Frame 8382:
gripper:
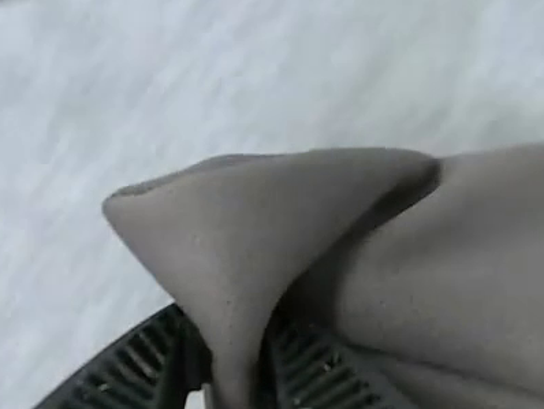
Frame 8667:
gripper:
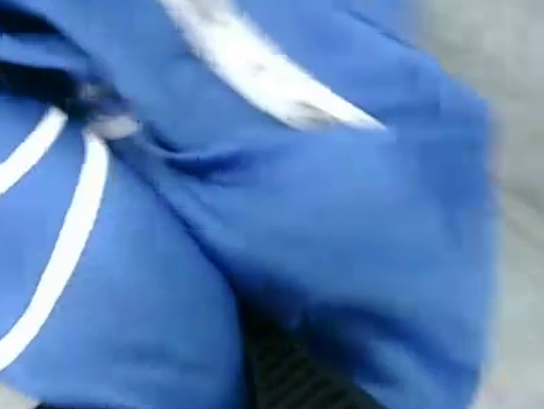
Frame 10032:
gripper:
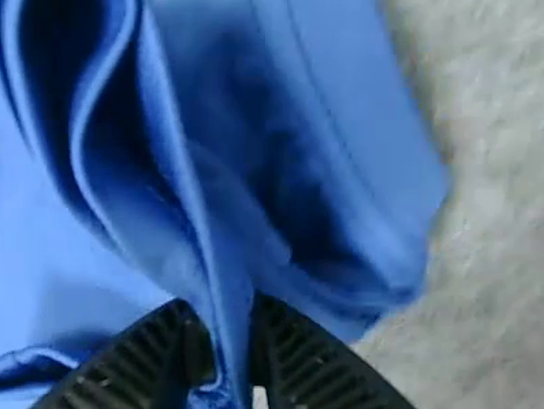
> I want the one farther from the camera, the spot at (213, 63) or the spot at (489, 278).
spot at (489, 278)
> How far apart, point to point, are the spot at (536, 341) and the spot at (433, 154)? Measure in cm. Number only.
7.7
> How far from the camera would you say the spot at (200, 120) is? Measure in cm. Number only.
14.5
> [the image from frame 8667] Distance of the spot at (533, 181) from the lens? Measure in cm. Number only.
13.8
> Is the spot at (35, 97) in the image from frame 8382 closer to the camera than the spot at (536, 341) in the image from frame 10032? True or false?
False.
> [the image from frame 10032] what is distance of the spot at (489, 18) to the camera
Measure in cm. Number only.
15.1
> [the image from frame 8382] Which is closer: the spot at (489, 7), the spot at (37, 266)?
spot at (37, 266)
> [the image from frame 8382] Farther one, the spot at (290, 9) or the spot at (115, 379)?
spot at (290, 9)
